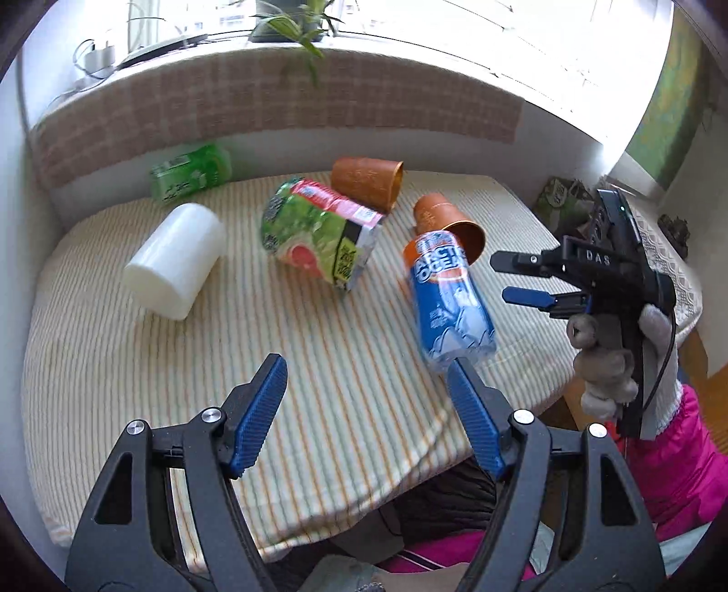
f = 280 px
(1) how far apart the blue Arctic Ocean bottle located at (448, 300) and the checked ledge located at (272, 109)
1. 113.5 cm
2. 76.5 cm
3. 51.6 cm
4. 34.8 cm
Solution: 4
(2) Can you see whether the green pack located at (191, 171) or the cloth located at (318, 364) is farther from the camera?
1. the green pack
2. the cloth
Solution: 1
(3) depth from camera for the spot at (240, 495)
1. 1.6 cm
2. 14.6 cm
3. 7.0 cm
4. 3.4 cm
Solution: 2
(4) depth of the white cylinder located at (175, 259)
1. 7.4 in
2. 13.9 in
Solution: 1
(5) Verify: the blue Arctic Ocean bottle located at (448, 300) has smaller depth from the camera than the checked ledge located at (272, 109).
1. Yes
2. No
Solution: 1
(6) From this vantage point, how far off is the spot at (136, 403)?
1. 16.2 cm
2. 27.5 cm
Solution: 1
